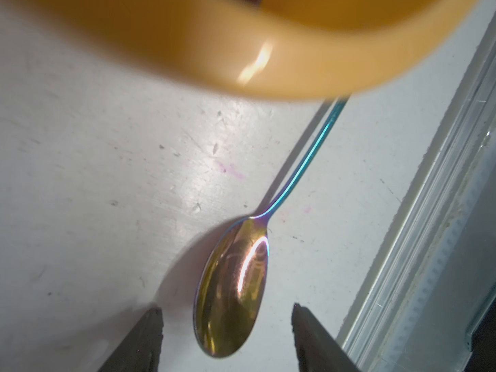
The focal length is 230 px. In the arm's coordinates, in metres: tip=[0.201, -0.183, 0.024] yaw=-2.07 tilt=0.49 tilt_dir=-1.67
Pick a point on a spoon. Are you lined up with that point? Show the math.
Spoon: at (235, 279)
Spot straight below the gripper: (217, 313)
Offset right in the picture ≈ 0.009 m
Offset up in the picture ≈ 0.013 m
Picture right, in the arm's axes = (cos(yaw), sin(yaw)) = (cos(-2.07), sin(-2.07)) = (-0.479, -0.878)
Picture up, in the arm's axes = (-sin(yaw), cos(yaw)) = (0.878, -0.479)
Move = offset right × picture right + offset up × picture up = 0.009 × (-0.479, -0.878) + 0.013 × (0.878, -0.479) = (0.007, -0.014) m
Target = tip + move = (0.201, -0.183) + (0.007, -0.014) = (0.208, -0.197) m
Distance to move = √(0.007² + (-0.014)²) = 0.016 m
Lined up (within 0.02 m)? 0.016 < 0.02, so yes
